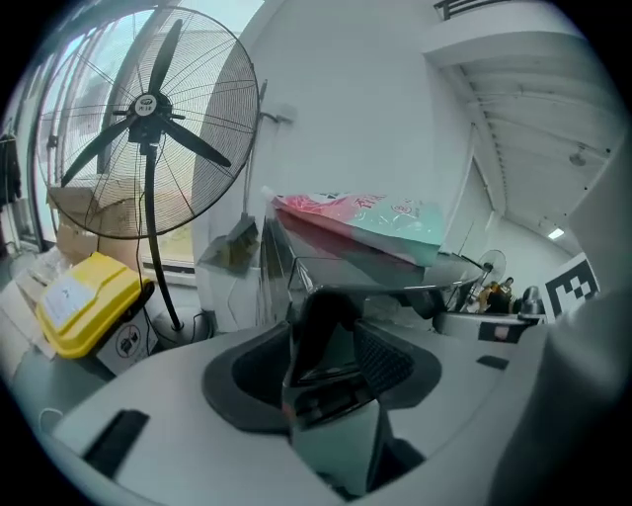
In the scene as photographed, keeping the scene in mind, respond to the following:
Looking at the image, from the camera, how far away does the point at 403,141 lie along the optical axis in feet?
2.628

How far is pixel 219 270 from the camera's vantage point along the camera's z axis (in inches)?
22.21

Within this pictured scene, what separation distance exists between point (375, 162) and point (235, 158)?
0.776m

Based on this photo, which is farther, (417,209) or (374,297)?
(417,209)

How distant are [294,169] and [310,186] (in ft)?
0.393

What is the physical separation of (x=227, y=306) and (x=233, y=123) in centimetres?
82.2

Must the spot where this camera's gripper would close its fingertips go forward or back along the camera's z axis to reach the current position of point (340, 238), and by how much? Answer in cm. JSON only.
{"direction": "forward", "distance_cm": 6.3}

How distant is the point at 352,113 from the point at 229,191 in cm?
75.5

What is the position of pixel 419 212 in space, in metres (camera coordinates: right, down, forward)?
(0.116, -0.042, 0.148)

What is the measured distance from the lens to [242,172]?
565mm

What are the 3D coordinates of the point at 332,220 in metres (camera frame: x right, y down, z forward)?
(0.018, -0.035, 0.174)

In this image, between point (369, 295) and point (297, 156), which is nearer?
point (369, 295)

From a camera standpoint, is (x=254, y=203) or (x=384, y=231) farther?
(x=254, y=203)

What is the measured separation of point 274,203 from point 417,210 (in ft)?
0.610

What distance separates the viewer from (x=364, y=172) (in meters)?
0.818

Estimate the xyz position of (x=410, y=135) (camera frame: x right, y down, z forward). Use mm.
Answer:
(654, -803, 793)

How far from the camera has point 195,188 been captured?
0.483m

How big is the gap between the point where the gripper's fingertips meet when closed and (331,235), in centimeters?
9.8

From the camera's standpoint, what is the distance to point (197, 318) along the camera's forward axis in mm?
724

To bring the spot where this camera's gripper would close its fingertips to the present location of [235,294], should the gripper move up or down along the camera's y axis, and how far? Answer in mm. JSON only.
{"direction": "down", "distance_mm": 158}

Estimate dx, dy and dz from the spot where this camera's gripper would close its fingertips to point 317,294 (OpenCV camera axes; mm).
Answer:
(-8, -29, -27)

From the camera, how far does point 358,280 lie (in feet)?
0.326

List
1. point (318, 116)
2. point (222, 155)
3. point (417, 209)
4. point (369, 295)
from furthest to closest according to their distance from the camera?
point (318, 116) > point (222, 155) > point (417, 209) > point (369, 295)

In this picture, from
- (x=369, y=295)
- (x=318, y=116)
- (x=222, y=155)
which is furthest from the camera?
(x=318, y=116)

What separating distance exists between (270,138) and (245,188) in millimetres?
260

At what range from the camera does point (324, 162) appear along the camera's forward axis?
71.8 cm

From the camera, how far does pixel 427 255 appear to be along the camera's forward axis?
137 mm
